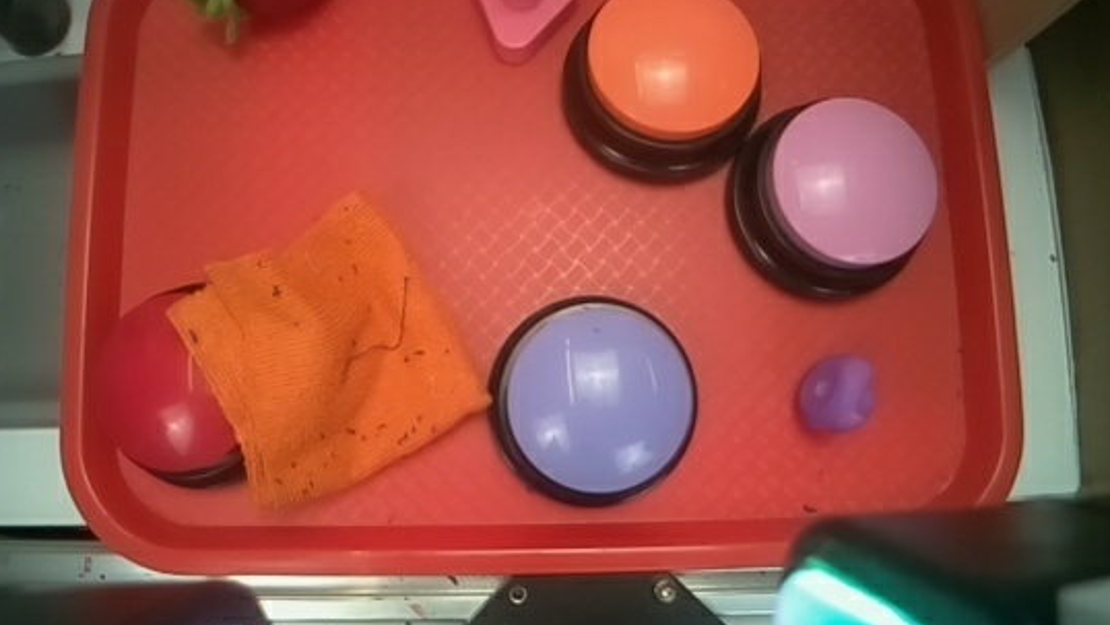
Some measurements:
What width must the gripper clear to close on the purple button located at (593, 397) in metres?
0.079 m
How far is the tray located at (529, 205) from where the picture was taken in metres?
0.297 m
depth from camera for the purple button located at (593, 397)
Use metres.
0.260 m
